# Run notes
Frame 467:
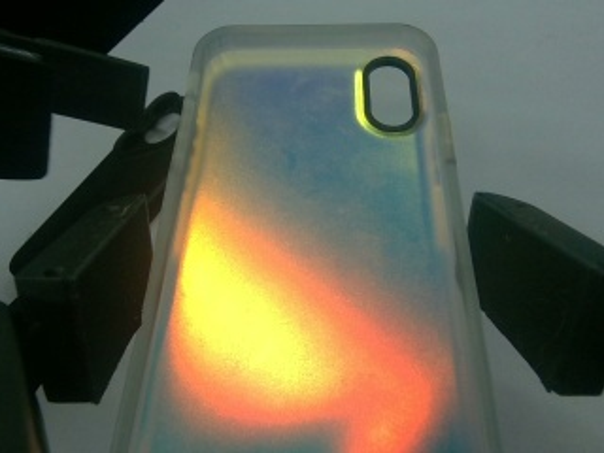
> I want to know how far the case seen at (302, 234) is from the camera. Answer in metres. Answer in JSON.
{"estimate_m": 0.090}
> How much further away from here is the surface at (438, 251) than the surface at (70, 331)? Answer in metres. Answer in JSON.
{"estimate_m": 0.025}
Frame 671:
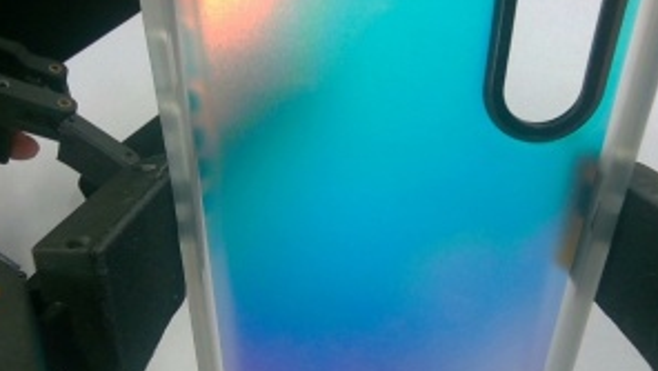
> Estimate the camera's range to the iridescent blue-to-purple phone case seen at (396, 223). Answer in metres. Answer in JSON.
{"estimate_m": 0.090}
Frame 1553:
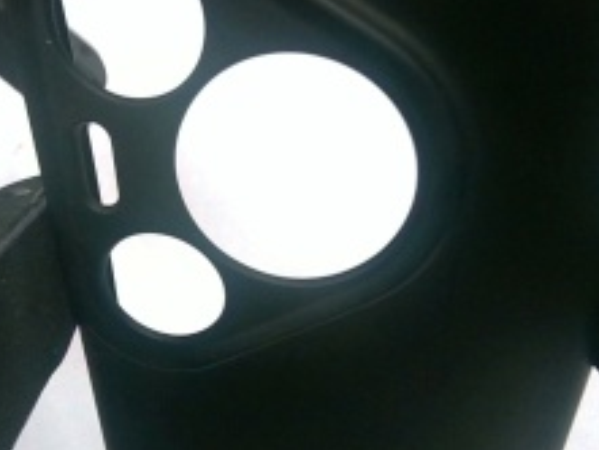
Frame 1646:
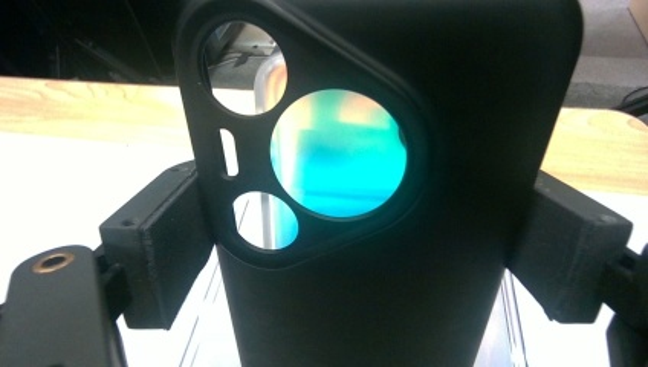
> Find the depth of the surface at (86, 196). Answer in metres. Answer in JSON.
{"estimate_m": 0.246}
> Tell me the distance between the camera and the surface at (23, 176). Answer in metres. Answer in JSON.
{"estimate_m": 0.265}
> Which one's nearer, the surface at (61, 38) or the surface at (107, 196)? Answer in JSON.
{"estimate": "surface at (107, 196)"}
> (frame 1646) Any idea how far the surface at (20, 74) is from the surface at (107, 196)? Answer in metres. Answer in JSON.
{"estimate_m": 1.357}
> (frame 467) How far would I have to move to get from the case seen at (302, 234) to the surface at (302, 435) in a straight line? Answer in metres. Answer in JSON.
{"estimate_m": 0.040}
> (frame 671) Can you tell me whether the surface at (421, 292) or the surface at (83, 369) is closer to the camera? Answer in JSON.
{"estimate": "surface at (83, 369)"}
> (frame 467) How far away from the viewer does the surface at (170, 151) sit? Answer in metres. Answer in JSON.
{"estimate_m": 0.255}
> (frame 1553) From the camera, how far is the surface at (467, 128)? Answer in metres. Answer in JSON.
{"estimate_m": 0.074}
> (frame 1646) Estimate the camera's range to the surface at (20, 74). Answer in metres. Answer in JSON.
{"estimate_m": 1.168}
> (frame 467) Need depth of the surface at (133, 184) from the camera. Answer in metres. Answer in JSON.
{"estimate_m": 0.250}
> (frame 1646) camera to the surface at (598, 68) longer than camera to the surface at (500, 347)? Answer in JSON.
{"estimate": true}
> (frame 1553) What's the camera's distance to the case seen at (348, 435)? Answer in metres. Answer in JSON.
{"estimate_m": 0.088}
